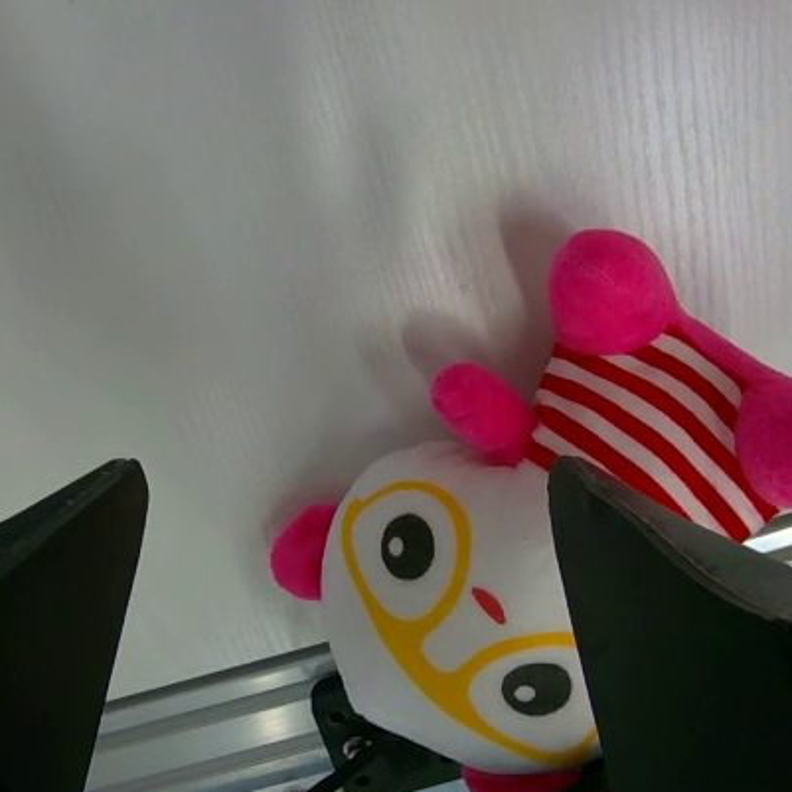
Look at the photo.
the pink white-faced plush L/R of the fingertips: right
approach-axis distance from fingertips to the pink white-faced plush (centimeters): 3
